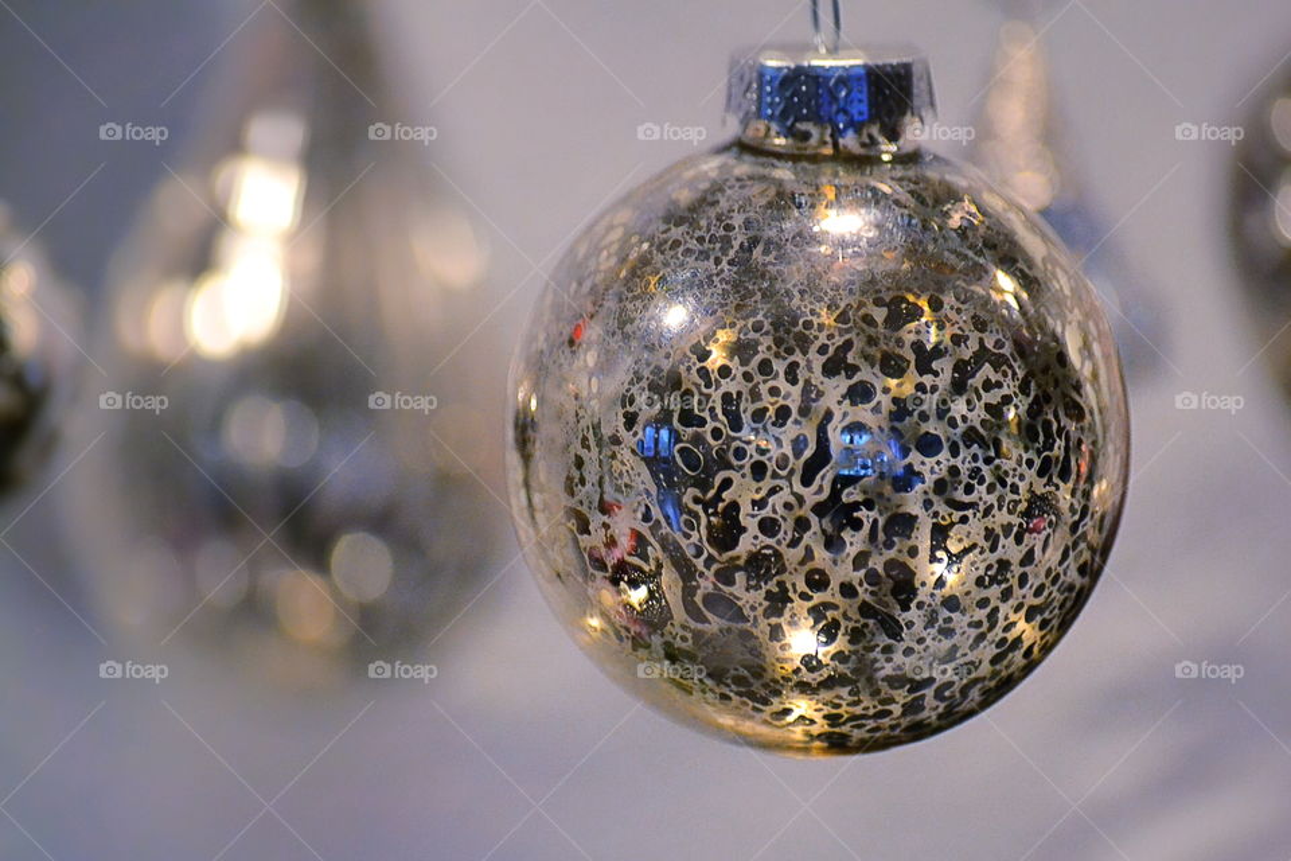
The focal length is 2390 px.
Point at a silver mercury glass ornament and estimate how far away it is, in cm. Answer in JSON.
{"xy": [820, 424], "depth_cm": 25.3}
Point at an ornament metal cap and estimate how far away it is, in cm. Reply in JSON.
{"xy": [831, 100], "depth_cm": 27.4}
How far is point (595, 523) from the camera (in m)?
0.270
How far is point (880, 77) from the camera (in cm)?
27.6
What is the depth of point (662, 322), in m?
0.260
